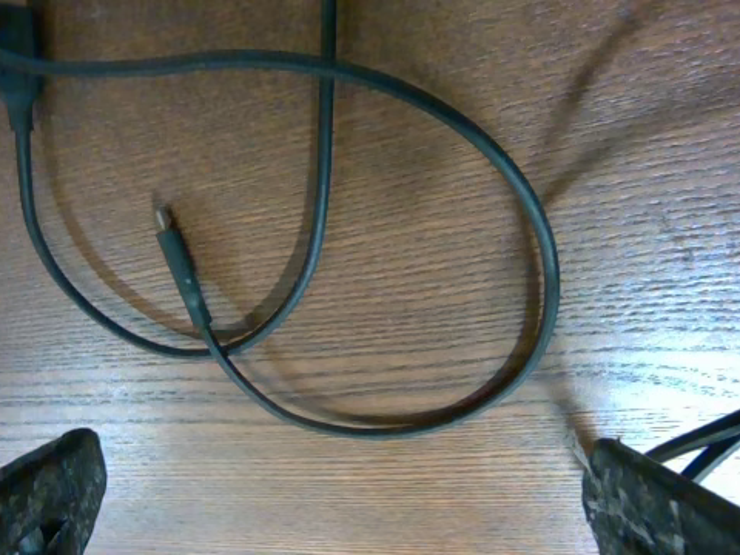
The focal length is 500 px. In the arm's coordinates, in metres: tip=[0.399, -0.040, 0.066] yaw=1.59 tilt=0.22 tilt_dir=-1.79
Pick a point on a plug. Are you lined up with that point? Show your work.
Plug: pixel (11, 30)
Where the gripper would land: (399, 302)
Error right in the image ≈ -0.120 m
Error up in the image ≈ 0.081 m
Image right, in the arm's axes = (cos(yaw), sin(yaw)) = (cos(1.59), sin(1.59)) = (-0.019, 1.000)
Image up, in the arm's axes = (-sin(yaw), cos(yaw)) = (-1.000, -0.019)
Move = error right · image right + error up · image up = -0.120 · (-0.019, 1.000) + 0.081 · (-1.000, -0.019) = (-0.079, -0.122) m
Target = tip + move = (0.399, -0.040) + (-0.079, -0.122) = (0.320, -0.162) m
Length of the move = √((-0.079)² + (-0.122)²) = 0.145 m
Lined up (within 0.02 m)? 0.145 ≥ 0.02, so no
